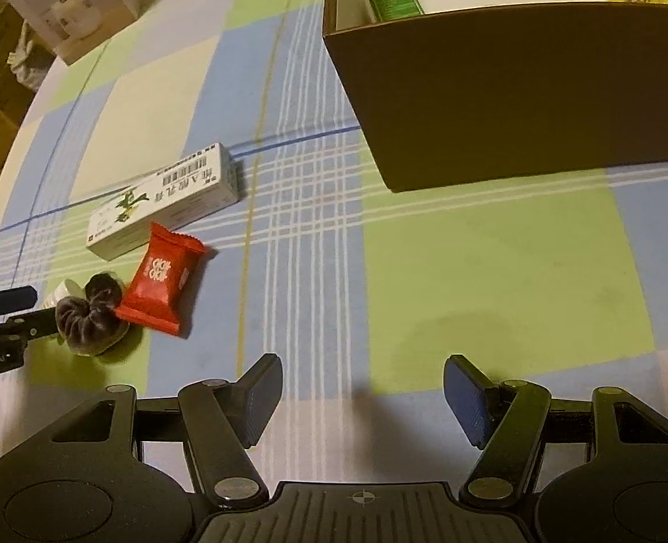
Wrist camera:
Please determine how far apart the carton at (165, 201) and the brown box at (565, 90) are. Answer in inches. They're about 9.9in apart.
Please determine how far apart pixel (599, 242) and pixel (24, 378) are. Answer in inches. They're about 17.3in apart.
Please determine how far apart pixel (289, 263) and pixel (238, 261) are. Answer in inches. They're about 1.4in apart.
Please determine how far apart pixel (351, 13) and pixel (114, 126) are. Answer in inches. They're about 11.9in apart.
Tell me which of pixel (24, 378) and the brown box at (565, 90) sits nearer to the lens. The brown box at (565, 90), I think.
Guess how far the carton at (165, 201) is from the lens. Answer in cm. Somewhere near 27.9cm.
